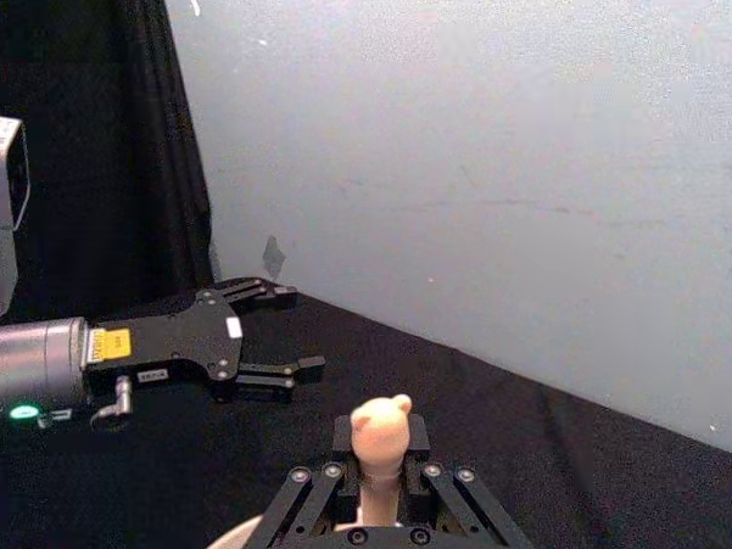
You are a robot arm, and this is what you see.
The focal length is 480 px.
Is the spot at 277,32 further back in the scene than the spot at 717,121?

Yes

How far into the scene is the knobbed handle seen at 381,437, counting from the camera? (Use 'not visible' if it's out of view.)

0.136 m

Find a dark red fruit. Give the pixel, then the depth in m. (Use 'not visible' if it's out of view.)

not visible

